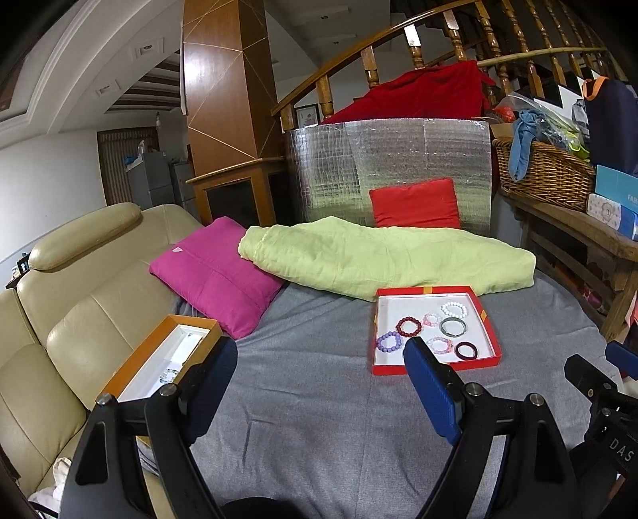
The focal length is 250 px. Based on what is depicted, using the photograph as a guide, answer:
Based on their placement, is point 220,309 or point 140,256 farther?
point 140,256

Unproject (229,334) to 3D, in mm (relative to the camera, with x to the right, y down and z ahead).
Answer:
(-231, 159, 596)

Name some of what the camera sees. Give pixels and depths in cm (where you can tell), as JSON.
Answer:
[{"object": "beige sofa", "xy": [68, 288]}, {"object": "small bracelet", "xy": [168, 375]}, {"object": "long orange box", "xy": [132, 359], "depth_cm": 46.2}]

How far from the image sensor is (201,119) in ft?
3.005

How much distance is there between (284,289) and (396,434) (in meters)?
0.541

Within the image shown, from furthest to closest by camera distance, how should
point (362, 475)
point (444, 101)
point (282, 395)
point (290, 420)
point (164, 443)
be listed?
point (444, 101)
point (282, 395)
point (290, 420)
point (362, 475)
point (164, 443)

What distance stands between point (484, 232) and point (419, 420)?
1.055 m

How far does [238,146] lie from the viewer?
3.121 feet

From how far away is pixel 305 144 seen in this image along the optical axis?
1.064 m

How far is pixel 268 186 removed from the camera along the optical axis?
1.042 metres

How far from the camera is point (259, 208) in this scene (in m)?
1.067

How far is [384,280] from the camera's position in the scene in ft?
2.071

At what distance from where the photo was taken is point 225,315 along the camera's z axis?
600mm

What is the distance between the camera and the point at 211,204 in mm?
1123

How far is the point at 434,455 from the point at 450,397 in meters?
0.322

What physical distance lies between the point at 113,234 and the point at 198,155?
59.3cm

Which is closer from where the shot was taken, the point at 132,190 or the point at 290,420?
the point at 290,420

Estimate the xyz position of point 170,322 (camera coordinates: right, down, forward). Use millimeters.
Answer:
(-430, 140, 607)
